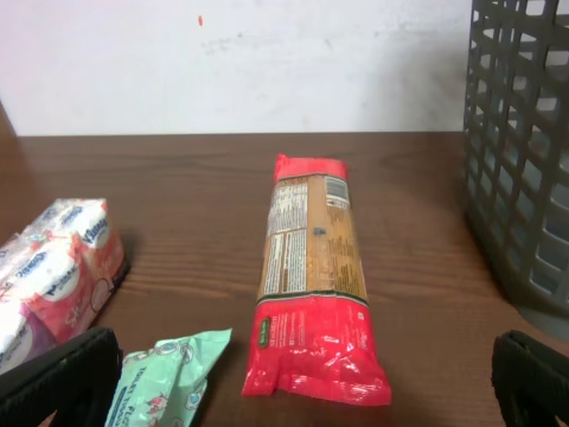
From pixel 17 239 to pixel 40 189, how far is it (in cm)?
24.8

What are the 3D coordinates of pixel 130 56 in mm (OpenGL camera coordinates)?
(-226, 232, -579)

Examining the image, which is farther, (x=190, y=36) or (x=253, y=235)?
(x=190, y=36)

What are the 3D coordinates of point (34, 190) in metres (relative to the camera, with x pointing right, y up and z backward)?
(-0.324, 0.030, -0.515)

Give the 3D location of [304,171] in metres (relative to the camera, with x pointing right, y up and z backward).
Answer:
(0.023, 0.049, -0.445)

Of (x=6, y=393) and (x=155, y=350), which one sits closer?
(x=6, y=393)

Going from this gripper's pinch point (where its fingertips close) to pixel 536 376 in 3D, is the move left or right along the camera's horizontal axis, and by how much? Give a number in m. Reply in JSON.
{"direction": "right", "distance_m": 0.045}

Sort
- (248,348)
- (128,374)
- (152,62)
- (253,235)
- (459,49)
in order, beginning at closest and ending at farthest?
(128,374) < (248,348) < (253,235) < (459,49) < (152,62)

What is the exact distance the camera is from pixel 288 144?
0.586m

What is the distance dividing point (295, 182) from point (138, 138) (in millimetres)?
341

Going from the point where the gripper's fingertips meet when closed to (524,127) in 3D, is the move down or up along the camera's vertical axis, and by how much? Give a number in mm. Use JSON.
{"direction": "up", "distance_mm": 89}

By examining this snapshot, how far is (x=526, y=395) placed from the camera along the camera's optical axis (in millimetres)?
76

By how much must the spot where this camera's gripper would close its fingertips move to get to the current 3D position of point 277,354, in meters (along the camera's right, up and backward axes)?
(-0.008, -0.056, -0.153)

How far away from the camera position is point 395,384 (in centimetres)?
25.3

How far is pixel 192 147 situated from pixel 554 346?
20.14 inches

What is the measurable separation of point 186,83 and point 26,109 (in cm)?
28.0

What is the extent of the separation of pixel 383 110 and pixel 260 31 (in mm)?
215

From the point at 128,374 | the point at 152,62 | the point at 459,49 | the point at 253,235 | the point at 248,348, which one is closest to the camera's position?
the point at 128,374

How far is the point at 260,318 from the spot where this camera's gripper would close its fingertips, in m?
0.185

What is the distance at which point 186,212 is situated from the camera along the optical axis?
44.6 cm

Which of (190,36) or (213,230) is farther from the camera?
(190,36)

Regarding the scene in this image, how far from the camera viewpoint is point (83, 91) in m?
0.619

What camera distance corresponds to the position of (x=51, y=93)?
2.055ft

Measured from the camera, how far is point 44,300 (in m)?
0.262

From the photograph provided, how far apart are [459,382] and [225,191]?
0.330 meters

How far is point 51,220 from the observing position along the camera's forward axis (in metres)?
0.316

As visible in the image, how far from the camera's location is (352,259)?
325 mm
